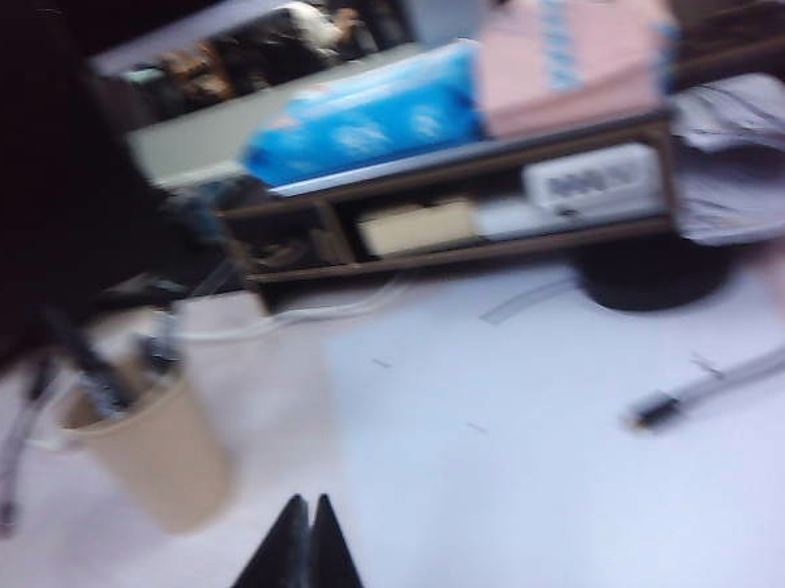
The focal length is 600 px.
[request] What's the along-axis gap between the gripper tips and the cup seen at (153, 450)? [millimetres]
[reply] 163
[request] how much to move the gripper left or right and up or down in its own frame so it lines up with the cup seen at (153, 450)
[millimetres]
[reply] left 112 / down 173
